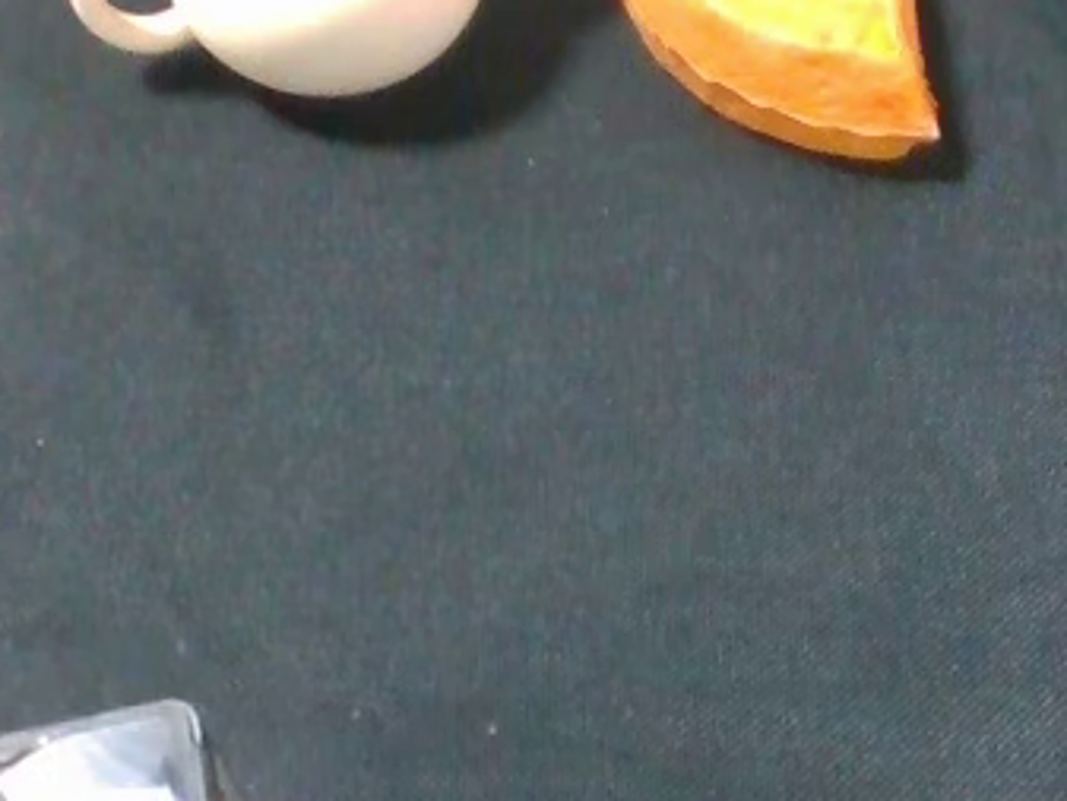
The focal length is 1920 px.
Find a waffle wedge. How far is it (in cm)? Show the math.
Location: (777, 7)
Endpoints: (631, 18), (916, 18)
Size in the image = 916 − 631 = 285 px
True size ≈ 7.7 cm
Distance = focal length × true size ÷ size in the image = 1920 × 7.7 ÷ 285 = 51.9 cm
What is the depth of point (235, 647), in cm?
44.9
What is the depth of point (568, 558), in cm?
45.8
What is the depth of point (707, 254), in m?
0.50
